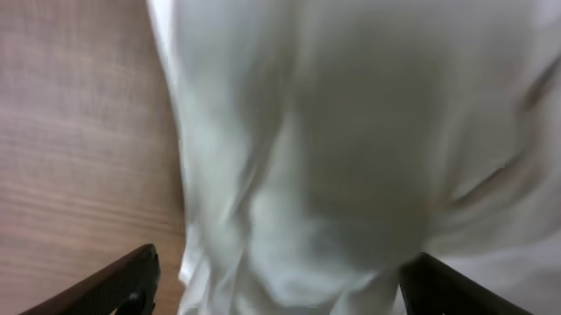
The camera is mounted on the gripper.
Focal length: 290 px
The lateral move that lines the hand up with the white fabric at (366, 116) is 0.028 m right.
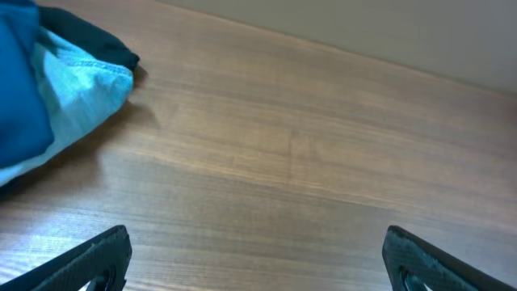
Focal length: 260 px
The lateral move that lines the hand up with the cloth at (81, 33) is 0.238 m left.
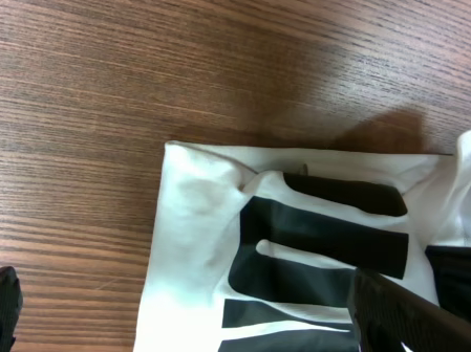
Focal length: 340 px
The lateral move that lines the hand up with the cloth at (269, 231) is 0.041 m right.
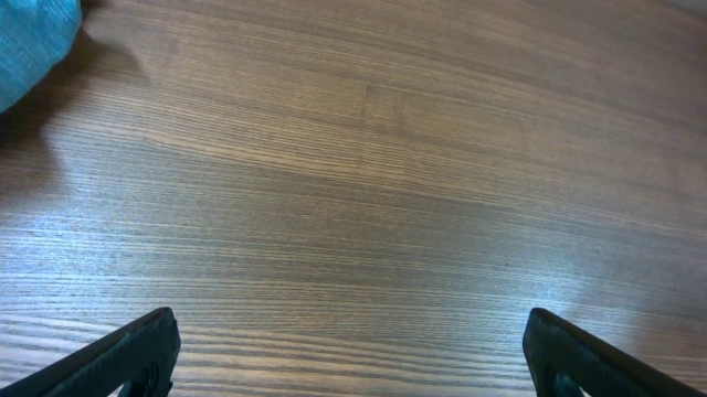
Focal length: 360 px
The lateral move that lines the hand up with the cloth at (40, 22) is 0.192 m left.
